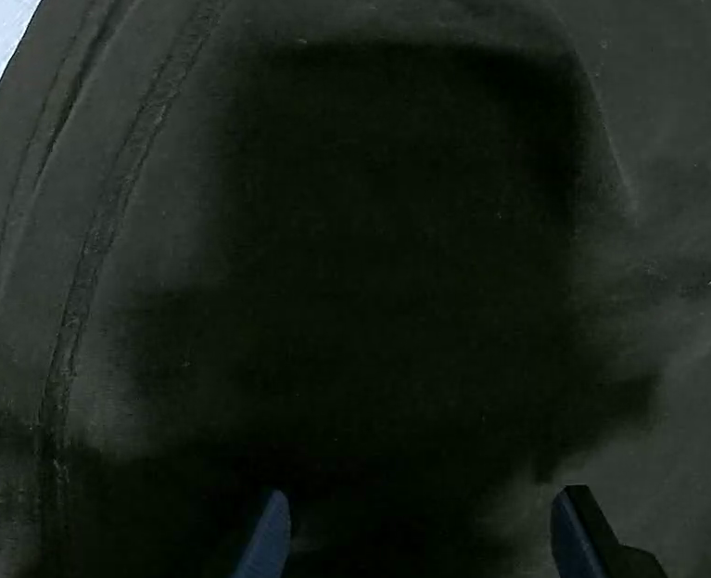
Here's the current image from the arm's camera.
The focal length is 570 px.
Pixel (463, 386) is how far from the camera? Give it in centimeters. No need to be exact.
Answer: 12 cm
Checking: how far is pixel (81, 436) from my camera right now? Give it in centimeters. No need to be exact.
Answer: 10 cm
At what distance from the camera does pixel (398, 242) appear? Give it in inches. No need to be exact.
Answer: 5 in
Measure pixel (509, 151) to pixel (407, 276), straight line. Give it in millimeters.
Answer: 37 mm
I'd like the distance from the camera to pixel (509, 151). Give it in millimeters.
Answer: 121 mm
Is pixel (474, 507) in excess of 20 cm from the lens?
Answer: nope
